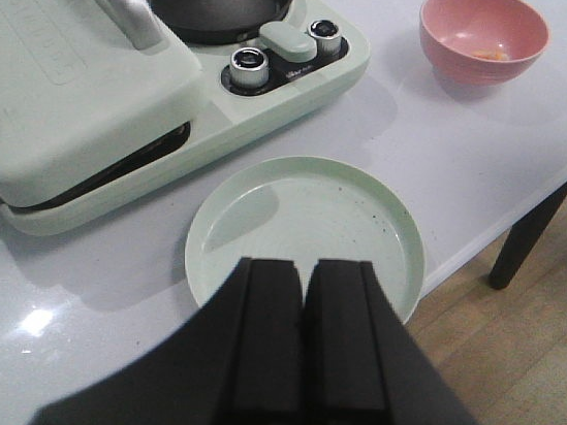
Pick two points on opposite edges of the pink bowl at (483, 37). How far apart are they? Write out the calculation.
Physical size ≈ 13.4 cm
Edge pixels: (420, 36), (547, 36)
Size in pixels = 547 − 420 = 127 px
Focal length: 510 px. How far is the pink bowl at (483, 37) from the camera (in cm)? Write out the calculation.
Depth = focal length × physical size / size in pixels = 510 × 13.4 / 127 = 53.8 cm
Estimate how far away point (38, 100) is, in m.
0.352
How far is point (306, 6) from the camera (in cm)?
52.8
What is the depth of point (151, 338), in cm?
36.1
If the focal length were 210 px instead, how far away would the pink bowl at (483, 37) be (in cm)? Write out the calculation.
Depth = focal length × physical size / size in pixels = 210 × 13.4 / 127 = 22.2 cm
